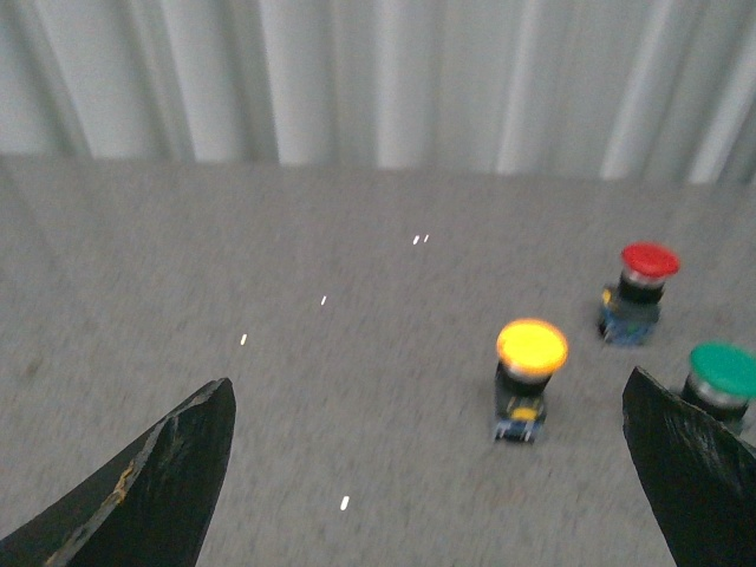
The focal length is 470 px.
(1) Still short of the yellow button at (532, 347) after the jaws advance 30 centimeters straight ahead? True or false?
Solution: false
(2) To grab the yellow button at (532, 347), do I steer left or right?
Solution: right
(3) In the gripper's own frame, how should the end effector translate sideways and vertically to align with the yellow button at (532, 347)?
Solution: 7.7 centimeters to the right / 8.8 centimeters down
